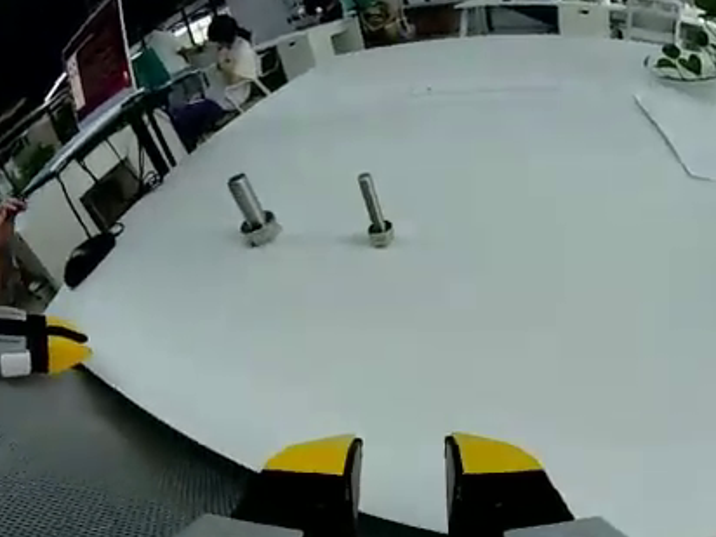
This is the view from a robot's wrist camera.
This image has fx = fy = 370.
sensor-to-point (x=388, y=53) distance	93 centimetres.
sensor-to-point (x=640, y=428) distance	13 centimetres.
sensor-to-point (x=190, y=291) distance	33 centimetres.
sensor-to-point (x=117, y=320) distance	34 centimetres.
sensor-to-point (x=577, y=466) distance	13 centimetres.
sensor-to-point (x=178, y=139) distance	221 centimetres.
point (x=636, y=235) z-depth	22 centimetres.
